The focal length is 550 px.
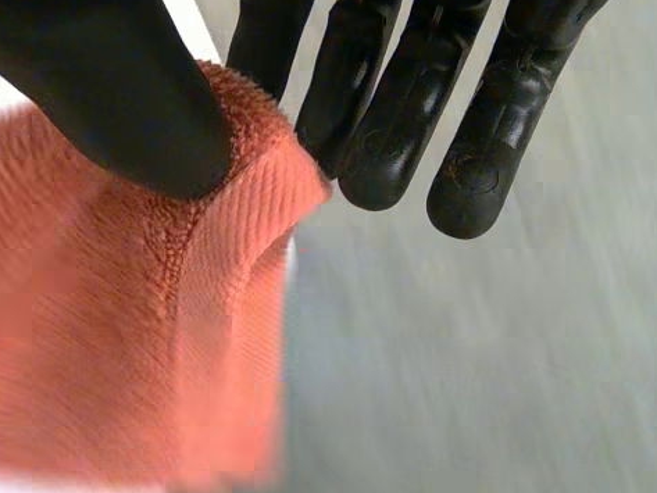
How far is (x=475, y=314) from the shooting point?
658mm

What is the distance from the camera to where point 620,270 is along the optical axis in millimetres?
605

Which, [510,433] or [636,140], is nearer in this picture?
[636,140]

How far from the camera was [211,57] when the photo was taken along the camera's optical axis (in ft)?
1.777

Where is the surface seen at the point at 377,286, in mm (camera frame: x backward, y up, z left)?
(-662, -47, -57)

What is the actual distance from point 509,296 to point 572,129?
0.199 metres

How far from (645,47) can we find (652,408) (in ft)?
1.395

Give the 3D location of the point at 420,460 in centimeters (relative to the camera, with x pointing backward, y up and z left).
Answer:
(-78.7, -29.9, -12.7)

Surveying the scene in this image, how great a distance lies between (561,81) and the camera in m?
0.522

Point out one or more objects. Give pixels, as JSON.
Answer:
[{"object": "towel", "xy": [134, 336]}]

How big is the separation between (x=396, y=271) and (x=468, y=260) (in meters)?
0.082

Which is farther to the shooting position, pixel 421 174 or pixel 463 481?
pixel 463 481

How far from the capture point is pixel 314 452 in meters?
0.815

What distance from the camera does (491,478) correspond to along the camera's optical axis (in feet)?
2.559

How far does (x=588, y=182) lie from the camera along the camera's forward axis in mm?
565

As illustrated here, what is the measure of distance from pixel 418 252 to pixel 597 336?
0.748 ft

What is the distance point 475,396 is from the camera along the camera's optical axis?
71.8 cm
